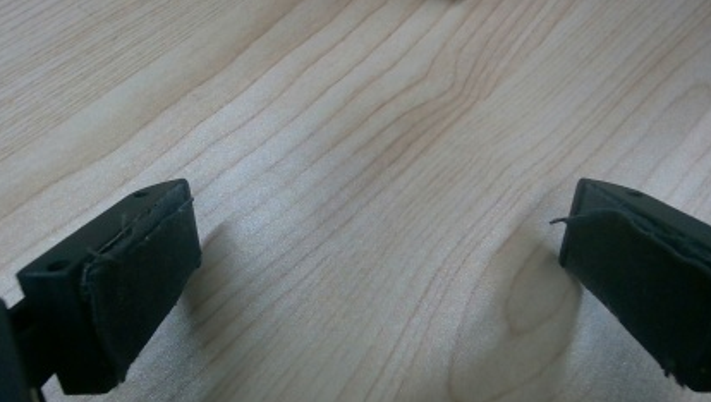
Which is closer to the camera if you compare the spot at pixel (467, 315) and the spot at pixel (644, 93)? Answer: the spot at pixel (467, 315)
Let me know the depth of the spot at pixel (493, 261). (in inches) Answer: approx. 4.0 inches
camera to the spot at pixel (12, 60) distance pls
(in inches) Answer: approx. 5.0 inches
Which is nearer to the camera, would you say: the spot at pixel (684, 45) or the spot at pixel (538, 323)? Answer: the spot at pixel (538, 323)
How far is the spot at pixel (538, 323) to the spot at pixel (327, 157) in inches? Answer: approx. 2.9 inches
